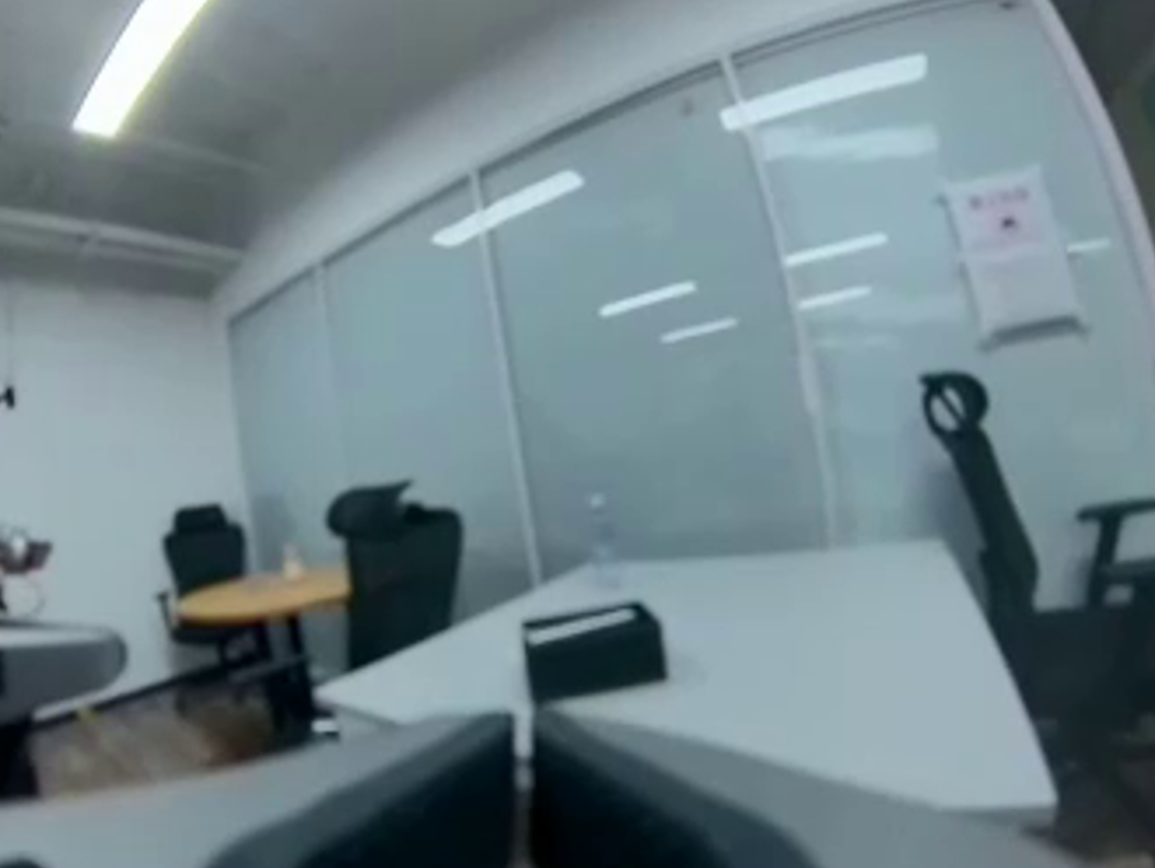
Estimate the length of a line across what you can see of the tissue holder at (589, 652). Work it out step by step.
True size ≈ 19.1 cm
Edge pixels: (527, 663), (662, 639)
Size in pixels = √((662 - 527)² + (663 - 639)²) = 137 px
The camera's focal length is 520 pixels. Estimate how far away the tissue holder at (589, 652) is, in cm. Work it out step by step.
Distance = focal length × true size / size in pixels = 520 × 19.1 / 137 = 72.5 cm
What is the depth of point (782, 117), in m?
1.420
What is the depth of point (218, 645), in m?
2.812
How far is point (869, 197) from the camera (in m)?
1.313
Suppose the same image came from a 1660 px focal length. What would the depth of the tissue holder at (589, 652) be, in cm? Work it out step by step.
Distance = focal length × true size / size in pixels = 1660 × 19.1 / 137 = 231.4 cm
